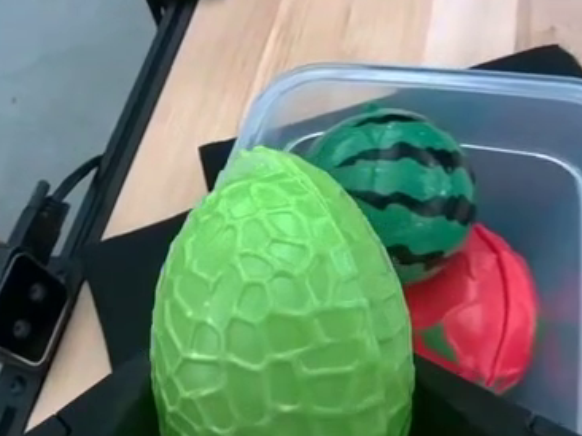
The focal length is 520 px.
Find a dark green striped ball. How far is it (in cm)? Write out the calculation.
Location: (393, 159)
Edge pixels: (356, 116), (457, 248)
Size in the image = sqrt((457 - 356)^2 + (248 - 116)^2) = 166 px
True size: about 5.1 cm
Depth = focal length * true size / size in the image = 520 * 5.1 / 166 = 16.0 cm
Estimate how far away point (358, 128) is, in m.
0.160
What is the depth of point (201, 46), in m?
0.319
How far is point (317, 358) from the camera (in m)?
0.079
